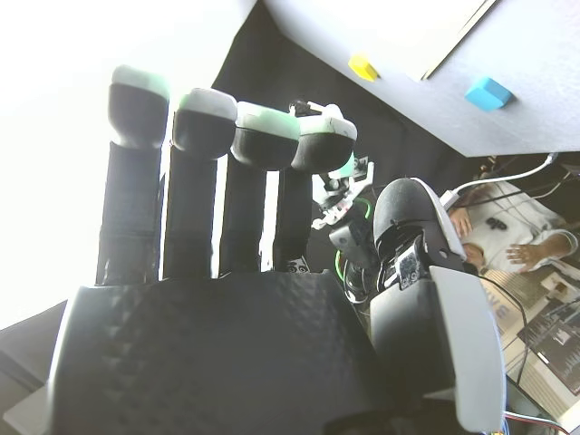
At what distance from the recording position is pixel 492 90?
359 mm
